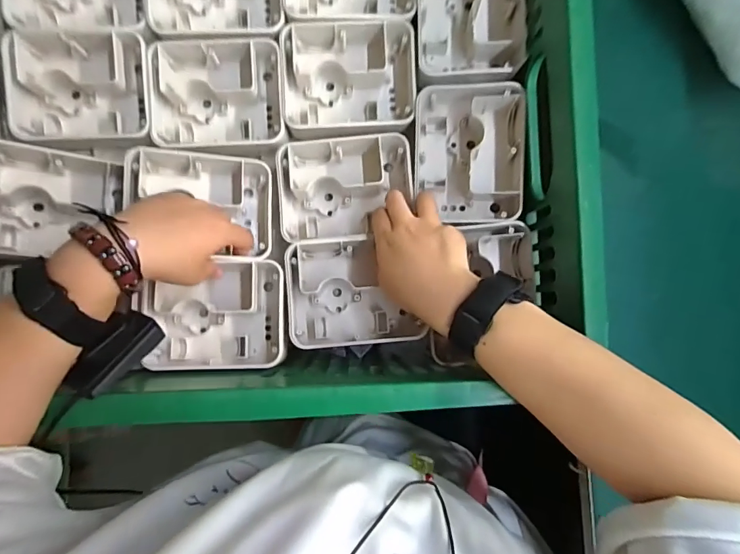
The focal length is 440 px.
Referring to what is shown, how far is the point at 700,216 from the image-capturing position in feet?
1.382

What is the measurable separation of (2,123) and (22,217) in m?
0.093

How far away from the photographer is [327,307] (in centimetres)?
43.4

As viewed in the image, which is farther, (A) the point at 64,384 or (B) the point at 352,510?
(A) the point at 64,384

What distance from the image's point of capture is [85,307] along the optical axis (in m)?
0.288

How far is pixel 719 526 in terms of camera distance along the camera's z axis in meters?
0.218

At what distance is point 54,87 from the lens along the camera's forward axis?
434 millimetres

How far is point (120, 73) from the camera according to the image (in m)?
0.429

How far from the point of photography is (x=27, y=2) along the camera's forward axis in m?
0.426

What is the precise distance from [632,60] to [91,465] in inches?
49.69

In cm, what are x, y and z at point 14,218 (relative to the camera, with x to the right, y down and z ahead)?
(-32.1, -5.2, 39.6)

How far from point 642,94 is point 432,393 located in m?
0.352

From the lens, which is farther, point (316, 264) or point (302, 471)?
point (316, 264)

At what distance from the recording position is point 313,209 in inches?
17.75

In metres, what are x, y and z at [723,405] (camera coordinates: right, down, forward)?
(0.331, 0.121, 0.418)

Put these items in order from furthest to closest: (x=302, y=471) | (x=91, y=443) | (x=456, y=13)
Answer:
(x=91, y=443)
(x=456, y=13)
(x=302, y=471)

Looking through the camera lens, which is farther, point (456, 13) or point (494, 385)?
point (456, 13)

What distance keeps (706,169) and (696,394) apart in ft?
0.690

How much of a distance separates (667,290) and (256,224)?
0.409 m

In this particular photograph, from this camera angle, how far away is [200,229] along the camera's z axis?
1.112ft

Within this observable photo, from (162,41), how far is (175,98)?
0.052 metres

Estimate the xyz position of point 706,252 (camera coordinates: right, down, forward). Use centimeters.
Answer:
(31.7, -2.3, 42.7)

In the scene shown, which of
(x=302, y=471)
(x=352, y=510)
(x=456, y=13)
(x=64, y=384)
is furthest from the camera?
(x=456, y=13)
